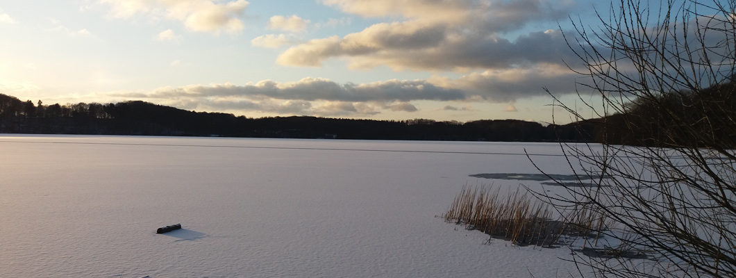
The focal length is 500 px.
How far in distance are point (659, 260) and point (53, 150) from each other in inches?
1159

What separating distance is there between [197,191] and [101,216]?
3.03 meters

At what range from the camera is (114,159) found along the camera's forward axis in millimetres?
20125

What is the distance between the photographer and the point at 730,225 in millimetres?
6797

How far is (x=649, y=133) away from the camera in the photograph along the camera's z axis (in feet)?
8.53

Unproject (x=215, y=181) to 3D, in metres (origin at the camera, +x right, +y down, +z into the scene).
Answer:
(-3.69, 1.02, 12.14)

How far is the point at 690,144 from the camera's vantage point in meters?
2.34

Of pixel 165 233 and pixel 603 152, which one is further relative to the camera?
pixel 165 233

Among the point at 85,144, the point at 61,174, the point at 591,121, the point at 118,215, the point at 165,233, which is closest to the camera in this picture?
the point at 591,121

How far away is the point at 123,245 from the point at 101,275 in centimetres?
112

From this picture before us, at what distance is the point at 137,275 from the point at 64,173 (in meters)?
11.1

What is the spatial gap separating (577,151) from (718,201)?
0.72m

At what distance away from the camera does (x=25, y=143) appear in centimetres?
3722

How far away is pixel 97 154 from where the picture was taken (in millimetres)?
23500

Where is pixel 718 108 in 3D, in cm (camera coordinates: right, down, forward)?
(166, -14, 236)

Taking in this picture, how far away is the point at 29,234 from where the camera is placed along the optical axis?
577cm

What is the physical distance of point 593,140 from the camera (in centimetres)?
269

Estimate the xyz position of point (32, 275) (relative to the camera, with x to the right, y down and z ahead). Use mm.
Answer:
(-2833, 1151, 4227)

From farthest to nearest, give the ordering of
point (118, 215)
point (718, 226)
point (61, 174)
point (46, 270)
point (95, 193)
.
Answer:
point (61, 174)
point (95, 193)
point (118, 215)
point (46, 270)
point (718, 226)

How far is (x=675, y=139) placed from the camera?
8.12 ft

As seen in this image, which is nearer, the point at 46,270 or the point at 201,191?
the point at 46,270

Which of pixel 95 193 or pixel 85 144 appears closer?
pixel 95 193

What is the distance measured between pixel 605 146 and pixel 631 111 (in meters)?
0.23
